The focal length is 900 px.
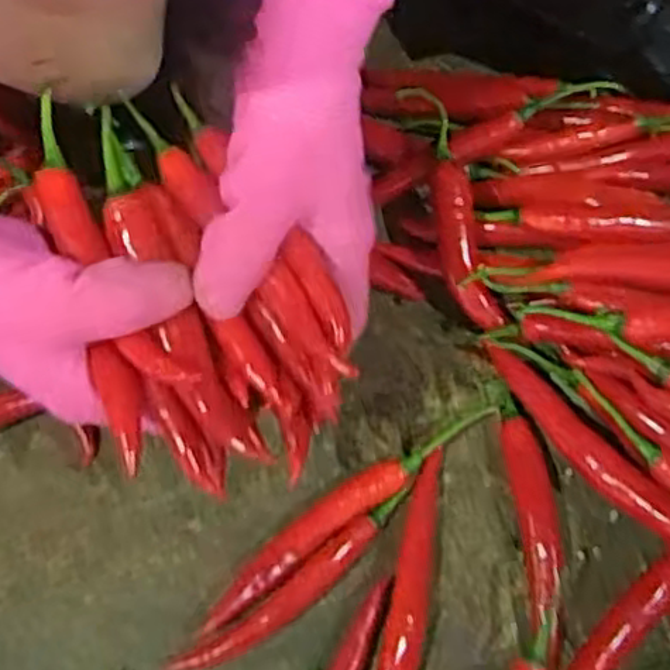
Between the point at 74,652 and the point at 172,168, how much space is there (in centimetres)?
25.1

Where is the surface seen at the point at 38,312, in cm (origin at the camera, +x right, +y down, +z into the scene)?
(-11.5, -0.9, 36.5)

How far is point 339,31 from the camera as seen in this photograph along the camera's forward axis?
352 millimetres

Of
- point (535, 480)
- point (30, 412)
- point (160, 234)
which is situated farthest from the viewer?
point (30, 412)

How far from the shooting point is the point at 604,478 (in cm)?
46.2

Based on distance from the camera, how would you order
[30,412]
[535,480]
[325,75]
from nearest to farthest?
[325,75] < [535,480] < [30,412]

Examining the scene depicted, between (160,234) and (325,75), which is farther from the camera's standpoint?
(160,234)

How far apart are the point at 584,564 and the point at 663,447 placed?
76mm

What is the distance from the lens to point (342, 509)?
0.477 meters

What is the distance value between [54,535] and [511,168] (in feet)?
1.081

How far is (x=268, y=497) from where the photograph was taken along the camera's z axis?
0.493 m

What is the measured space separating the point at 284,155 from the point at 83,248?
0.327ft

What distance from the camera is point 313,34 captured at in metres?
0.348

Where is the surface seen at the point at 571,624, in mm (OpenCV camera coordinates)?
(121, 147, 462)

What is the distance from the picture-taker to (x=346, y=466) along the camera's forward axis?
1.642 ft

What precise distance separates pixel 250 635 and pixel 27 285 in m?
0.215

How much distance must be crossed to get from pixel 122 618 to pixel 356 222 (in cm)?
24.5

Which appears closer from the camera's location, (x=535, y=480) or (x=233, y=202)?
(x=233, y=202)

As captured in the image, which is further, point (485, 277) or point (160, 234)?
point (485, 277)

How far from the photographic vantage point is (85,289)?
0.359m

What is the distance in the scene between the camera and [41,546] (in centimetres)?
49.8

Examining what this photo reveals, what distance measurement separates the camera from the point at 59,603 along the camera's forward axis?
48.6 centimetres

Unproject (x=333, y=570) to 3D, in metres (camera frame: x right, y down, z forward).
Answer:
(0.000, 0.121, 0.476)
